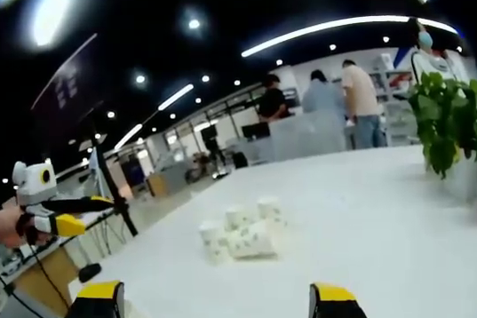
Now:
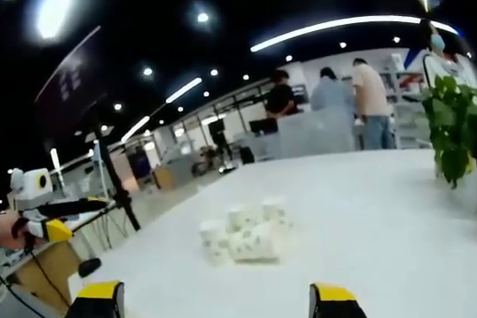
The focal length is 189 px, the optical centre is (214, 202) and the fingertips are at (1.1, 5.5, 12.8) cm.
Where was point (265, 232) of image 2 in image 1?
[262, 229]
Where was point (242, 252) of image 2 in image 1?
[241, 249]
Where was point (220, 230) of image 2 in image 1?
[219, 229]
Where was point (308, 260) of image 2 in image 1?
[304, 255]
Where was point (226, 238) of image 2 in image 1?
[225, 236]
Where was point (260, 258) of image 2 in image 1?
[259, 254]
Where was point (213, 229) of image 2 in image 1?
[212, 228]
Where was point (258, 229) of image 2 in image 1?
[255, 227]
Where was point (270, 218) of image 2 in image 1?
[266, 216]
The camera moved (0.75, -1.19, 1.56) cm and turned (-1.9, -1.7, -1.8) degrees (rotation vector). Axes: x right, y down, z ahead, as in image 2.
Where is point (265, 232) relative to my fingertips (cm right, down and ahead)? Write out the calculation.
Same point in image 1: (262, 229)
Lens distortion: small
With the camera's turn undone = (262, 229) rotated by (1.9, 1.7, 1.8) degrees = (267, 224)
Parallax in y = 224 - 232 = -8 px, too small to triangulate
Depth by eye: about 31.6 cm
Right of the camera: about 8.8 cm
Down from the camera: about 5.2 cm
Offset = (right, down, depth) - fingertips = (8.8, 5.2, 31.6) - (1.1, 5.5, 12.8) = (7.7, -0.3, 18.8) cm
Would closing now pinch that exact spot? no
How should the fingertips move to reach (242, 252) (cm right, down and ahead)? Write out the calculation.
Same point in image 1: (241, 249)
Lens distortion: small
With the camera's turn undone = (241, 249) rotated by (1.9, 1.7, 1.8) degrees = (245, 244)
Parallax in y = 244 - 252 = -8 px, too small to triangulate
Depth by eye: about 33.4 cm
Right of the camera: about 5.2 cm
Down from the camera: about 9.2 cm
Offset = (right, down, depth) - fingertips = (5.2, 9.2, 33.4) - (1.1, 5.5, 12.8) = (4.1, 3.7, 20.6) cm
Would closing now pinch that exact spot? no
